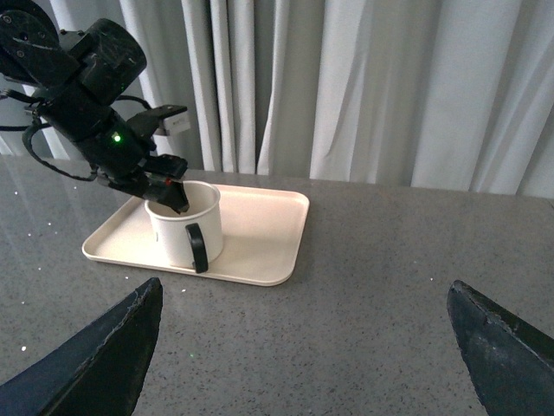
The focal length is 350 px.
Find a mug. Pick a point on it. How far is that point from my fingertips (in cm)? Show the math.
Where the fingertips would meet: at (304, 289), depth ≈ 10.0 cm
Mug: at (189, 236), depth ≈ 40.8 cm
Forward = object depth − fingertip depth = 40.8 − 10.0 = 30.8 cm
Right of the fingertips ≈ -11.2 cm
Down from the fingertips ≈ 0.6 cm
Distance = √(forward² + right² + down²) = √(30.8² + (-11.2)² + 0.6²) = 32.8 cm
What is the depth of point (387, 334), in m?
0.370
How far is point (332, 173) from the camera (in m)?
0.657
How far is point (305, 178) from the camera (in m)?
0.684
